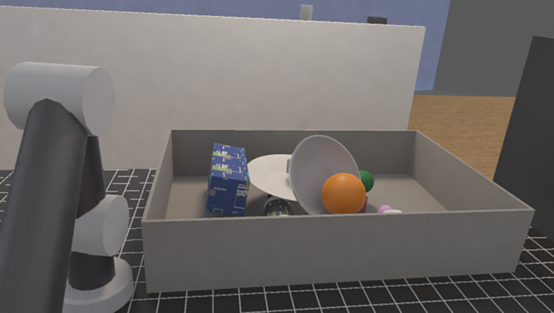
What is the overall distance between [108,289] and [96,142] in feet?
0.67

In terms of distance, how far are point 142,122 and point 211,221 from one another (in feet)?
2.62

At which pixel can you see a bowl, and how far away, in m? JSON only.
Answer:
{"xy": [317, 169], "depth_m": 0.742}

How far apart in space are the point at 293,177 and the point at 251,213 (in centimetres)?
15.8

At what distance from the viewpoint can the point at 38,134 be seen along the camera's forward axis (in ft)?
1.31

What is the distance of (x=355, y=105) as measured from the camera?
4.395 feet

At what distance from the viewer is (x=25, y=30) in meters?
1.12

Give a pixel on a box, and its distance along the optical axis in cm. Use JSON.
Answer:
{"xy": [227, 180], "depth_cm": 69.6}

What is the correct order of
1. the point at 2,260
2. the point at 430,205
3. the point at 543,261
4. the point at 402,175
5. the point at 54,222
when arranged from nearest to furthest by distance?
the point at 2,260
the point at 54,222
the point at 543,261
the point at 430,205
the point at 402,175

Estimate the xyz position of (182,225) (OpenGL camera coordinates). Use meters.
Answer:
(-0.130, -0.096, -0.557)

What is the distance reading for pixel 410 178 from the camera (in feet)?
3.33

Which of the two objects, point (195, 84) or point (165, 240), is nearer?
point (165, 240)

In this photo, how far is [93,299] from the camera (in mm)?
525

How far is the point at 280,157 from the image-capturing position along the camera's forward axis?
0.90 m

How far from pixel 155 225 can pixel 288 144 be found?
472mm

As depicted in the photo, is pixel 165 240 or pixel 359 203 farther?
pixel 359 203

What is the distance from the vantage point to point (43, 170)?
380 millimetres

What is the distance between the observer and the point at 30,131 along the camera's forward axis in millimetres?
405

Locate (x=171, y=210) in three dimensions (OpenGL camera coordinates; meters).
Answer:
(-0.211, -0.108, -0.807)
